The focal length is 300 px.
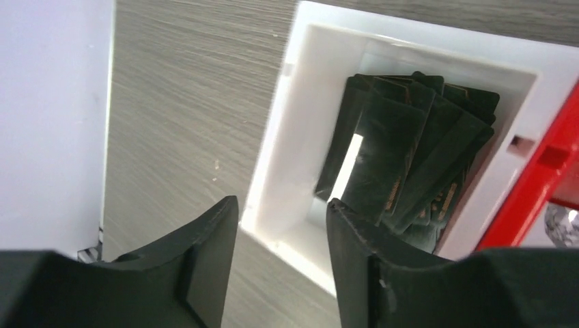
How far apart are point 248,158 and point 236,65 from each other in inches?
3.55

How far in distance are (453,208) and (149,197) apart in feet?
1.22

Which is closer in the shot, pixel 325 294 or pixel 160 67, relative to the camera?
pixel 325 294

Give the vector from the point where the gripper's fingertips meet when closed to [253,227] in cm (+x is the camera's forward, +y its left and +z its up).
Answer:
(4.5, 1.8, -2.1)

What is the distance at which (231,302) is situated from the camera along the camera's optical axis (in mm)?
337

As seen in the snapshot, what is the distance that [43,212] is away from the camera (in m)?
0.52

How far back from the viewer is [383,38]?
132mm

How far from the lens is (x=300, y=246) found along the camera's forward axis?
223mm

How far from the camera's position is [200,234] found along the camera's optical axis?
0.09 meters

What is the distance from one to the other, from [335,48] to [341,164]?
0.261ft

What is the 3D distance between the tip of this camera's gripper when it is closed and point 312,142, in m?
0.07

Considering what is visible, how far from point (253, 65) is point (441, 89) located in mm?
164

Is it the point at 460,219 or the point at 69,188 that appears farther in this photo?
the point at 69,188

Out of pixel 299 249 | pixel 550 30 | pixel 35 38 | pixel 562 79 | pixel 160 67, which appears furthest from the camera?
pixel 35 38

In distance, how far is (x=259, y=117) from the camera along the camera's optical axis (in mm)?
277

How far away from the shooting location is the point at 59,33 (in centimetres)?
43.2

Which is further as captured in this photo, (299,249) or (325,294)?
(325,294)

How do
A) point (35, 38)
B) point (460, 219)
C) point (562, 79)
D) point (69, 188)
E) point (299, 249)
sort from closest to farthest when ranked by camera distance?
point (562, 79) < point (460, 219) < point (299, 249) < point (35, 38) < point (69, 188)

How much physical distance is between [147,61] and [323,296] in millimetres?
341

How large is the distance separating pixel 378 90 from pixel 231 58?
159 millimetres

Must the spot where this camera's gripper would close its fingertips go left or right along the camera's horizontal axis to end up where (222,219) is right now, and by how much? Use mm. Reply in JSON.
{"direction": "left", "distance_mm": 21}

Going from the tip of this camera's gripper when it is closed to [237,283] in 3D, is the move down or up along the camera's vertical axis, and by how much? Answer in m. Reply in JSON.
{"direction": "down", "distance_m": 0.110}

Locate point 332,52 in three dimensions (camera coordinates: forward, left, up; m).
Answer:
(0.171, -0.027, 0.067)

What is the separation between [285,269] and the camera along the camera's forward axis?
0.28 metres

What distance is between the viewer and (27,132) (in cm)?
45.3

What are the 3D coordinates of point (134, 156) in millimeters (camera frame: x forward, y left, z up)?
(418, 216, 16)

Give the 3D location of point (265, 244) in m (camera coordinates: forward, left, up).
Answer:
(0.217, 0.015, -0.056)
